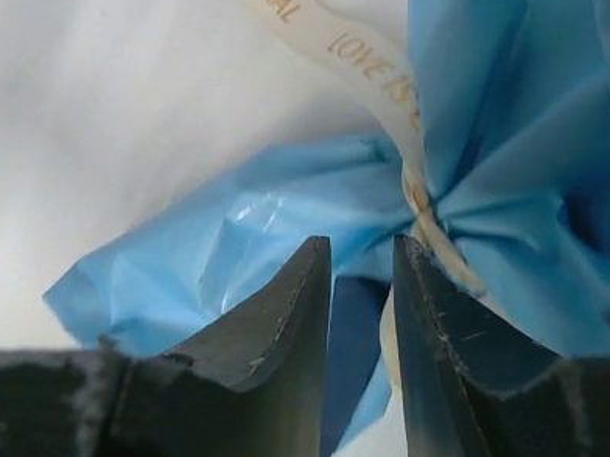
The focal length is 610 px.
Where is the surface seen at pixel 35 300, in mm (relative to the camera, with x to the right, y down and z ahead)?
(-151, 39, 360)

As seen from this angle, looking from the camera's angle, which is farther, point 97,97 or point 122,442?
point 97,97

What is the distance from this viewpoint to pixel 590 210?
0.17 m

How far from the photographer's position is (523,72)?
18.3 centimetres

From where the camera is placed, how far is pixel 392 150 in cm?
19.6

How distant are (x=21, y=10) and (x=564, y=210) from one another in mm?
353

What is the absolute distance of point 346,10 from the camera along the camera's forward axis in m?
0.27

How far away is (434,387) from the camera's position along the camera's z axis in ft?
0.20

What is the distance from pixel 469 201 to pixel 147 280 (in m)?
0.13

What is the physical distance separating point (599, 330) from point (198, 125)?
21.5 cm

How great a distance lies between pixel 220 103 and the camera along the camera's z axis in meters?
0.30

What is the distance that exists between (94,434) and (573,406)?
0.99 inches

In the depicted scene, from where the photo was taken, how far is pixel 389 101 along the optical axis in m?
0.19

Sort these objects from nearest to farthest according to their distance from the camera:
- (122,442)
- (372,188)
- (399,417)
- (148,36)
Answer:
(122,442) → (372,188) → (399,417) → (148,36)

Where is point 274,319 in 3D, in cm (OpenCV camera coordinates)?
(-0.5, 1.3, 9.5)

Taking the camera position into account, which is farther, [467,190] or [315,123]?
[315,123]

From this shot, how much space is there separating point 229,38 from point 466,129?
162 mm

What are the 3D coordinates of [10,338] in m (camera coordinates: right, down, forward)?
(-0.167, 0.061, 0.367)

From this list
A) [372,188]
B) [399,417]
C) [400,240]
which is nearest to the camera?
[400,240]

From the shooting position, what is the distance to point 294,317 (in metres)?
0.10

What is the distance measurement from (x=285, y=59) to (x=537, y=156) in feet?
0.50

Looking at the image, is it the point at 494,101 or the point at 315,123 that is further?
the point at 315,123

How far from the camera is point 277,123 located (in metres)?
0.28
